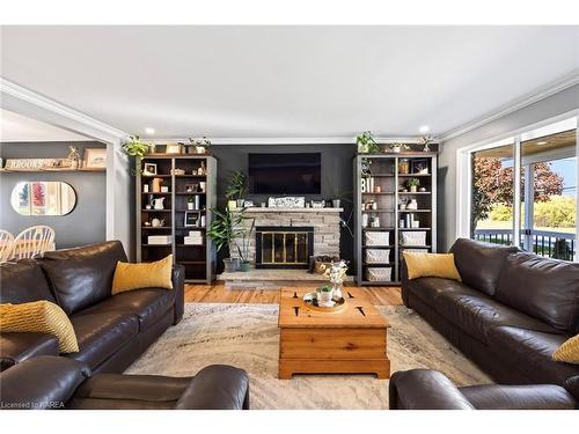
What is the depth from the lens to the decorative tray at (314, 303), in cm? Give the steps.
Edges: (303, 299), (344, 307)
True size parallel to the image plane ≈ 34.8 cm
Apparent size = √((344 - 303)² + (307 - 299)²) = 42 px
Focal length ≈ 290 px
Distance from the camera = focal length · true size / apparent size = 290 · 34.8 / 42 = 240.3 cm
